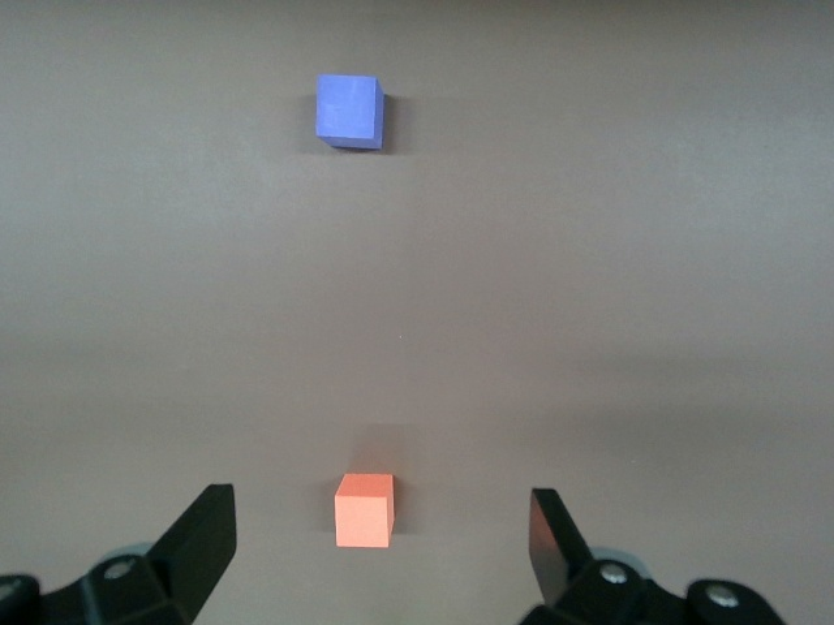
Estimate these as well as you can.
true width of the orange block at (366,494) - 66 mm
